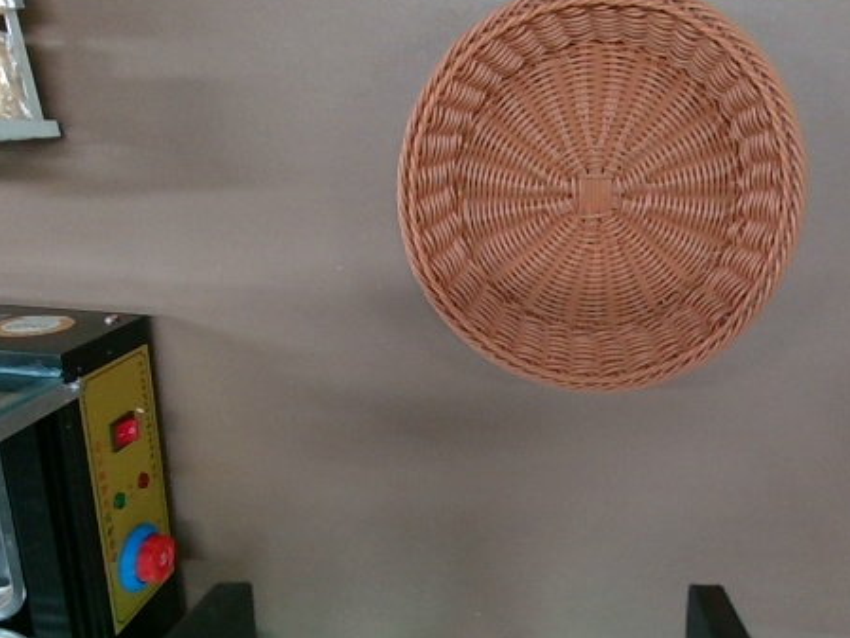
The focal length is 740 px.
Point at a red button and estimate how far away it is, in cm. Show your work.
Position in the image: (158, 553)
Edges: (155, 534), (155, 582)
Apparent span = 582 - 534 = 48 px
Real span ≈ 4.3 cm
Depth = focal length * real span / apparent span = 740 * 4.3 / 48 = 66.3 cm
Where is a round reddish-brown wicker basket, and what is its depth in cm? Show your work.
Position in the image: (604, 156)
Edges: (400, 184), (803, 184)
Apparent span = 803 - 400 = 403 px
Real span ≈ 28.8 cm
Depth = focal length * real span / apparent span = 740 * 28.8 / 403 = 52.9 cm
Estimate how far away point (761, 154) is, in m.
0.530
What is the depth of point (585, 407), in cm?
64.1
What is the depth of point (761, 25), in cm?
53.6
